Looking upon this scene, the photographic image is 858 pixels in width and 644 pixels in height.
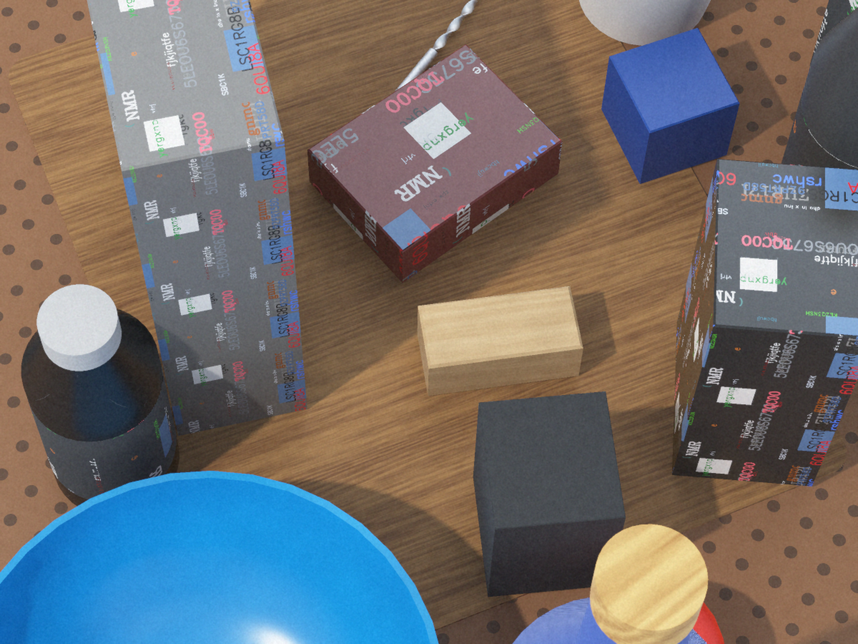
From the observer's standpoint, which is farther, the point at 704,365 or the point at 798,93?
the point at 798,93

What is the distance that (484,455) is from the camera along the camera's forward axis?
837 mm

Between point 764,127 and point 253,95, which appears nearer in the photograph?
point 253,95

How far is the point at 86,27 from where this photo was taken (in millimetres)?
1015

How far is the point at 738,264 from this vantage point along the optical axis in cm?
80.1

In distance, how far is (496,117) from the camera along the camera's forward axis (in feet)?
3.145

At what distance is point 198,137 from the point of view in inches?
28.82

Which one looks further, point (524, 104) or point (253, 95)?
point (524, 104)

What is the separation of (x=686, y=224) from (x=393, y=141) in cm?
13.8

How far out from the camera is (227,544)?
860 millimetres

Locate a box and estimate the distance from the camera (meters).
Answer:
[768,324], 0.789 meters

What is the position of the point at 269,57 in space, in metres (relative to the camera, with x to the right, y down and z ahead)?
(-0.075, -0.124, 1.007)

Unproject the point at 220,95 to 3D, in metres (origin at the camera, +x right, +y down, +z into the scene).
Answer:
(-0.072, -0.078, 0.740)

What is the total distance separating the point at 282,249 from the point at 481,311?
140 mm

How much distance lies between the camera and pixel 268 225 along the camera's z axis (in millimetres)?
779

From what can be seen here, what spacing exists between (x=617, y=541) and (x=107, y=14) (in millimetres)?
297

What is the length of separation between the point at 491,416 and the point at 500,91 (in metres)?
0.189

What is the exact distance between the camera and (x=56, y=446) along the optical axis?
84.6 cm
